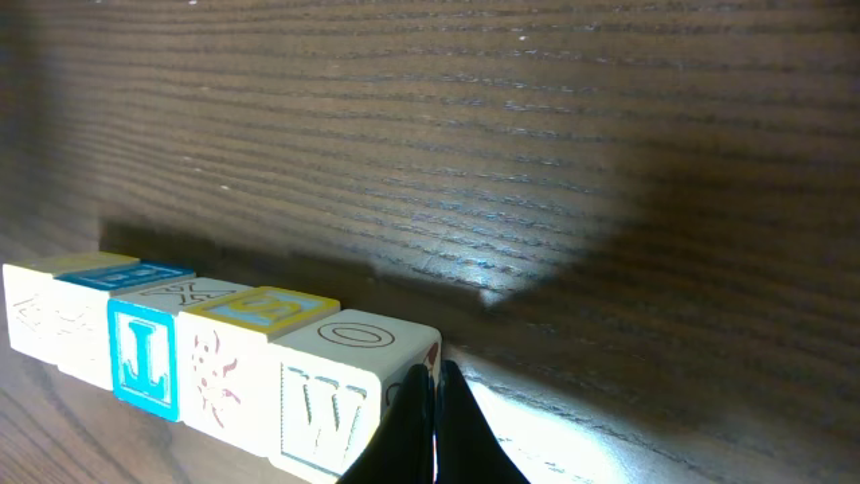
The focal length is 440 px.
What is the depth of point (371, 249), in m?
0.116
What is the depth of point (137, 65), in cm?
14.9
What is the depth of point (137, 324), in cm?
11.2
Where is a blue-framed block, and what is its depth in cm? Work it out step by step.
Pixel: (141, 324)
Edge pixels: (141, 307), (145, 409)
Apparent span = sqrt((145 - 141)^2 + (409 - 307)^2) = 102 px
True span: about 2.8 cm
Distance = focal length * true span / apparent span = 440 * 2.8 / 102 = 12.1 cm
